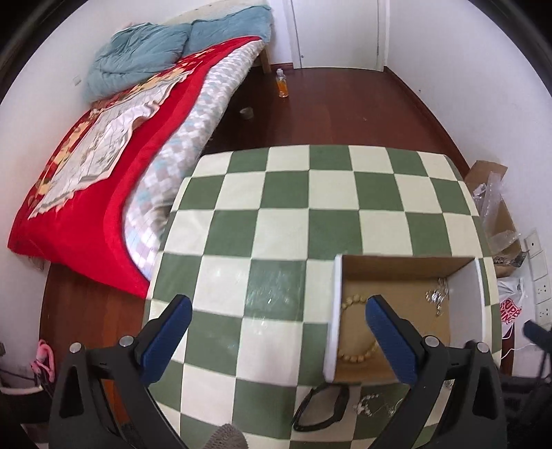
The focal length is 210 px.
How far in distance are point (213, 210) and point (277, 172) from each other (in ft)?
0.41

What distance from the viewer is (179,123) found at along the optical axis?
47.8cm

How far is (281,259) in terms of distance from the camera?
0.28 metres

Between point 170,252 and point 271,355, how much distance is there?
0.718ft

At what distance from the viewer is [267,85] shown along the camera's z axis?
4.916 feet

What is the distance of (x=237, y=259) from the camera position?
0.944 feet

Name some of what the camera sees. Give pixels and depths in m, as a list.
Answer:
- box [407, 266]: 0.204 m
- red blanket [118, 185]: 0.337 m

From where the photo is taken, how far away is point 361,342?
212mm

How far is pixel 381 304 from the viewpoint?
93 millimetres

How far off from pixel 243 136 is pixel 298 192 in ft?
3.25

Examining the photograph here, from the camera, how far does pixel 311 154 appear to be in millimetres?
364

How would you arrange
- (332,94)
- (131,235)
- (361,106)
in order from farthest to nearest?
1. (332,94)
2. (361,106)
3. (131,235)

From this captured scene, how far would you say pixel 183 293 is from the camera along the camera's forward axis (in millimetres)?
274

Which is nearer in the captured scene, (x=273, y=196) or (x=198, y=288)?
(x=198, y=288)

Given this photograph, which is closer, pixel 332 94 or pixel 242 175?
pixel 242 175

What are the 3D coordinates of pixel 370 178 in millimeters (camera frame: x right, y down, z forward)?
(154, -93, 321)

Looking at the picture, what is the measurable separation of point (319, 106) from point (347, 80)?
0.61m

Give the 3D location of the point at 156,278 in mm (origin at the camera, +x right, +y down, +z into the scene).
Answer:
(-190, 70, 290)
